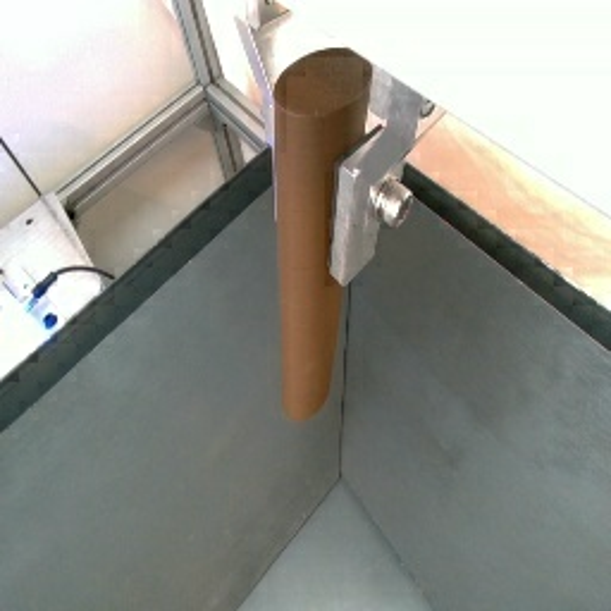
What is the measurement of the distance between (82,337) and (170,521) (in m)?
0.132

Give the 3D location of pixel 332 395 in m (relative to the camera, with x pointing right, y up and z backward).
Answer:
(0.032, -0.061, -0.350)

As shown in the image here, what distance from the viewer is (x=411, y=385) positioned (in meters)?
0.314

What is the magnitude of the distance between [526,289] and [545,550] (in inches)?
5.36

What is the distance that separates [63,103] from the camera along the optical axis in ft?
2.151

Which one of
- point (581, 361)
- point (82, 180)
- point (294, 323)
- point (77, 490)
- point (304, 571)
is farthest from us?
point (82, 180)

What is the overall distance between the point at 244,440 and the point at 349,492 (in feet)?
0.377

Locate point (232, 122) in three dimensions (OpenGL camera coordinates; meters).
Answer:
(-0.122, 0.259, -0.693)

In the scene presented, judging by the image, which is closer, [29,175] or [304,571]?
[304,571]

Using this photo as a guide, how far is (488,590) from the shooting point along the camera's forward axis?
0.280 m

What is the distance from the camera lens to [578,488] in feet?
0.802

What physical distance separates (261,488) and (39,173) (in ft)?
2.122

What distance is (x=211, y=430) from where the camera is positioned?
0.307m

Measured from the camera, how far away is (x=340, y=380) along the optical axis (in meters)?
0.352

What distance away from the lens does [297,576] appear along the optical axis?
13.30 inches

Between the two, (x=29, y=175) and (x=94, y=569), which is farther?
(x=29, y=175)

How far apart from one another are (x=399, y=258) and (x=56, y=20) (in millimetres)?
640

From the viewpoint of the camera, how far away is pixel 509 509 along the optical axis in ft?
0.886

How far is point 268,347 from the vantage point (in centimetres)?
32.3

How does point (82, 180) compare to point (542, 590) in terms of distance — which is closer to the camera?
point (542, 590)

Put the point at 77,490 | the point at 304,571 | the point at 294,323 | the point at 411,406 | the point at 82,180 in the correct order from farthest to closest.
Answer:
the point at 82,180, the point at 304,571, the point at 411,406, the point at 77,490, the point at 294,323

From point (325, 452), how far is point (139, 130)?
58.7 cm

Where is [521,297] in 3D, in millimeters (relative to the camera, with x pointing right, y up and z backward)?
(159, 6, -264)
